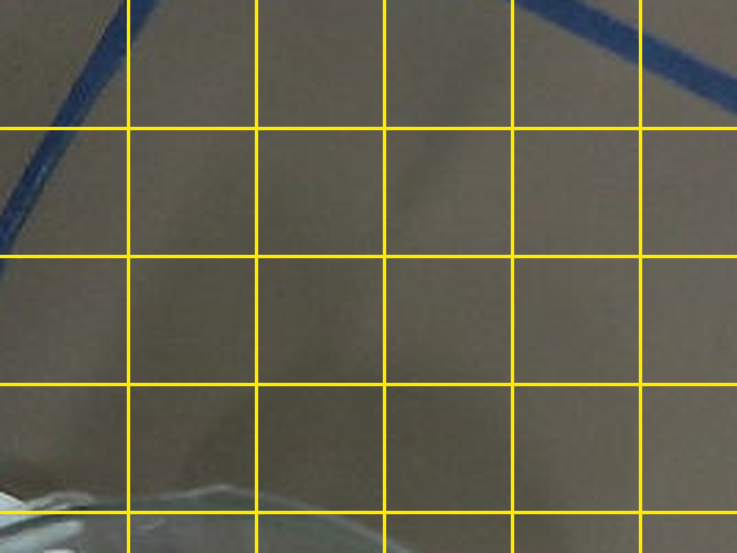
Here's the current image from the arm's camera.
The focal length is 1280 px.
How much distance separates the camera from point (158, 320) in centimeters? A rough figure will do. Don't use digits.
Thirty-eight centimetres
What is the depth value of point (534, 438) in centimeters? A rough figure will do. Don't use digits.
Thirty-six centimetres
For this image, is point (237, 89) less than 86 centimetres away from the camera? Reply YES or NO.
YES
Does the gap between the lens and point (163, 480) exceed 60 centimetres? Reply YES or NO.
NO
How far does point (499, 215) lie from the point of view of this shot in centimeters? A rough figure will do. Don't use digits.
Thirty-seven centimetres
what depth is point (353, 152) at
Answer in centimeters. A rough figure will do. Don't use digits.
Thirty-eight centimetres
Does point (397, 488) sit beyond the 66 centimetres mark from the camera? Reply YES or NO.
NO
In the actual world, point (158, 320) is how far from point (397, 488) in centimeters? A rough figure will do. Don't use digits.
Nine centimetres
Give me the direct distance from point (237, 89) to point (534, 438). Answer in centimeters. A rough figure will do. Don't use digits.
Thirteen centimetres
